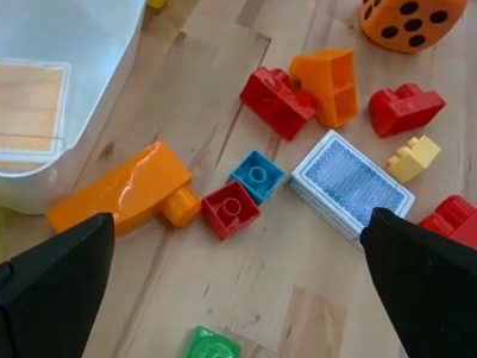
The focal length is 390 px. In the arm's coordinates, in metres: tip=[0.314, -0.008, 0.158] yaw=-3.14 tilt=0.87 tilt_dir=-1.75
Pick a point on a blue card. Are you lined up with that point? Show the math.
Blue card: at (352, 184)
Spot straight below the gripper: (168, 310)
Offset right in the picture ≈ 0.145 m
Offset up in the picture ≈ 0.098 m
Picture right, in the arm's axes = (cos(yaw), sin(yaw)) = (cos(-3.14), sin(-3.14)) = (-1.000, -0.002)
Picture up, in the arm's axes = (-sin(yaw), cos(yaw)) = (0.002, -1.000)
Move = offset right · picture right + offset up · picture up = 0.145 · (-1.000, -0.002) + 0.098 · (0.002, -1.000) = (-0.145, -0.098) m
Target = tip + move = (0.314, -0.008) + (-0.145, -0.098) = (0.169, -0.106) m
Length of the move = √((-0.145)² + (-0.098)²) = 0.175 m
Lined up (within 0.02 m)? 0.175 ≥ 0.02, so no
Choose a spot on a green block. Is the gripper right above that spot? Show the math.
Green block: at (211, 351)
Spot straight below the gripper: (168, 310)
Offset right in the picture ≈ 0.022 m
Offset up in the picture ≈ -0.027 m
Picture right, in the arm's axes = (cos(yaw), sin(yaw)) = (cos(-3.14), sin(-3.14)) = (-1.000, -0.002)
Picture up, in the arm's axes = (-sin(yaw), cos(yaw)) = (0.002, -1.000)
Move = offset right · picture right + offset up · picture up = 0.022 · (-1.000, -0.002) + (-0.027) · (0.002, -1.000) = (-0.022, 0.027) m
Target = tip + move = (0.314, -0.008) + (-0.022, 0.027) = (0.292, 0.019) m
Length of the move = √((-0.022)² + 0.027²) = 0.035 m
Lined up (within 0.02 m)? 0.035 ≥ 0.02, so no
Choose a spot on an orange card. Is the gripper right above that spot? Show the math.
Orange card: at (18, 108)
Spot straight below the gripper: (168, 310)
Offset right in the picture ≈ -0.119 m
Offset up in the picture ≈ 0.132 m
Picture right, in the arm's axes = (cos(yaw), sin(yaw)) = (cos(-3.14), sin(-3.14)) = (-1.000, -0.002)
Picture up, in the arm's axes = (-sin(yaw), cos(yaw)) = (0.002, -1.000)
Move = offset right · picture right + offset up · picture up = -0.119 · (-1.000, -0.002) + 0.132 · (0.002, -1.000) = (0.119, -0.132) m
Target = tip + move = (0.314, -0.008) + (0.119, -0.132) = (0.433, -0.140) m
Length of the move = √(0.119² + (-0.132)²) = 0.178 m
Lined up (within 0.02 m)? 0.178 ≥ 0.02, so no
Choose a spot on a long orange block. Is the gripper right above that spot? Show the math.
Long orange block: at (121, 189)
Spot straight below the gripper: (168, 310)
Offset right in the picture ≈ -0.038 m
Offset up in the picture ≈ 0.073 m
Picture right, in the arm's axes = (cos(yaw), sin(yaw)) = (cos(-3.14), sin(-3.14)) = (-1.000, -0.002)
Picture up, in the arm's axes = (-sin(yaw), cos(yaw)) = (0.002, -1.000)
Move = offset right · picture right + offset up · picture up = -0.038 · (-1.000, -0.002) + 0.073 · (0.002, -1.000) = (0.038, -0.073) m
Target = tip + move = (0.314, -0.008) + (0.038, -0.073) = (0.352, -0.081) m
Length of the move = √(0.038² + (-0.073)²) = 0.082 m
Lined up (within 0.02 m)? 0.082 ≥ 0.02, so no
